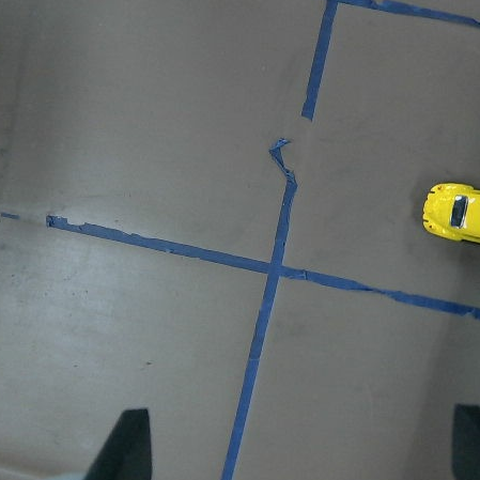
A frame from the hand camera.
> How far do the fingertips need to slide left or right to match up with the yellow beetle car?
Around 14.7 cm to the right.
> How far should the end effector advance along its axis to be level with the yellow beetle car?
Something like 24.6 cm.
